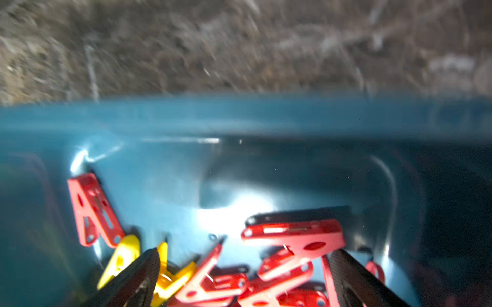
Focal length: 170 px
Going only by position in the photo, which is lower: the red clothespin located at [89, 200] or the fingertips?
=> the fingertips
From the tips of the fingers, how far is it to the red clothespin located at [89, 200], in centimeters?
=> ~11.7 cm
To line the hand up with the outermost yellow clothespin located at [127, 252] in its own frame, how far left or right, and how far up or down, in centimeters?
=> left by 8.8 cm, down by 2.9 cm
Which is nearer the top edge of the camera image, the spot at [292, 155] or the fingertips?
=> the spot at [292, 155]
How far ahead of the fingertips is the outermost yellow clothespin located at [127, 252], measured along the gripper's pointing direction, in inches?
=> ~0.9 in
